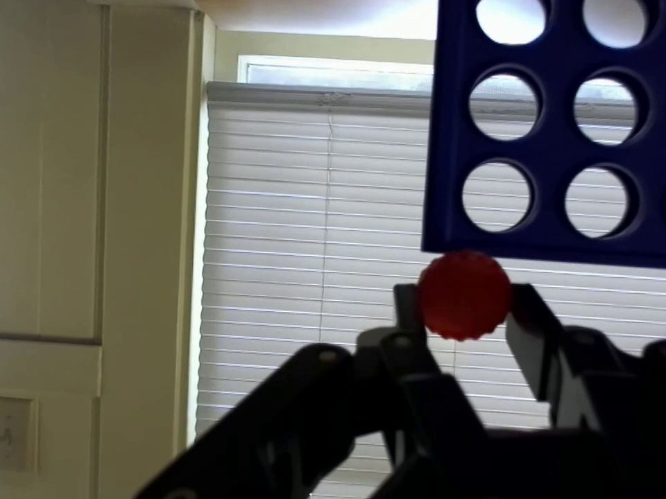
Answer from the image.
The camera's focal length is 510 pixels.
In the real world, how wide is the red disc at x=465, y=292? Measure in centimeters. A rough figure will do. Tell me briefly.
Answer:
3 cm or so.
From the camera, how far is the red disc at x=465, y=292? Measure in centimeters. A rough figure will do. Tell me briefly.
Answer:
That's 16 cm.
